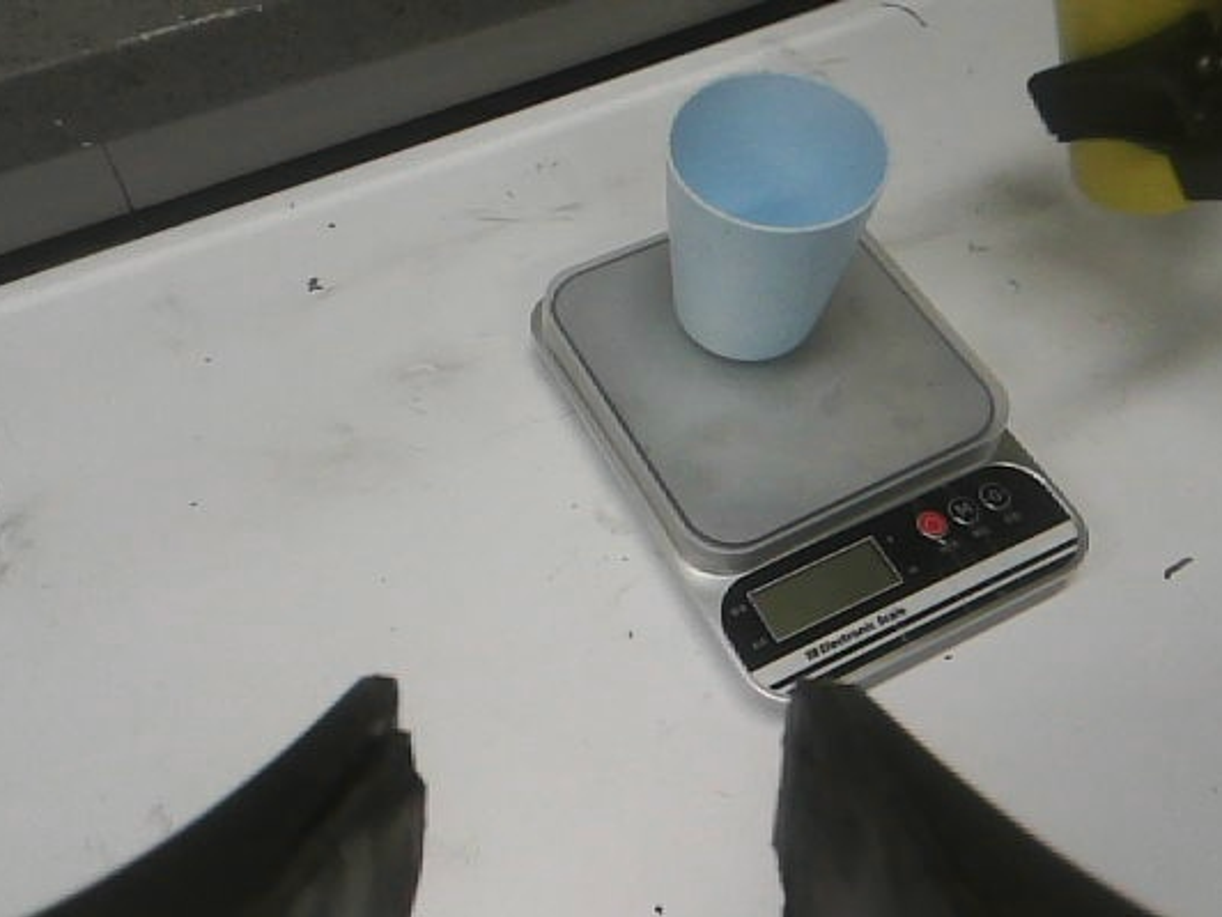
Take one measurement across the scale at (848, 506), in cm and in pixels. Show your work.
True size ≈ 14.4 cm
Opposite edges: (653, 526), (956, 340)
Size in the image = √((956 − 653)² + (526 − 340)²) = 356 px
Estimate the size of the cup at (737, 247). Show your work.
True size ≈ 9.8 cm
Opposite edges: (698, 341), (809, 78)
Size in the image = √((809 − 698)² + (341 − 78)²) = 285 px
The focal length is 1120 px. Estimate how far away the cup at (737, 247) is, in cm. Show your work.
Distance = focal length × true size ÷ size in the image = 1120 × 9.8 ÷ 285 = 38.5 cm
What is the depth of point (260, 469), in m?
0.446
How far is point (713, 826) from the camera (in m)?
0.378
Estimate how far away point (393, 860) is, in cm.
11.2
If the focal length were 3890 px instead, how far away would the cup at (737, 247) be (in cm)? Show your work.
Distance = focal length × true size ÷ size in the image = 3890 × 9.8 ÷ 285 = 133.8 cm
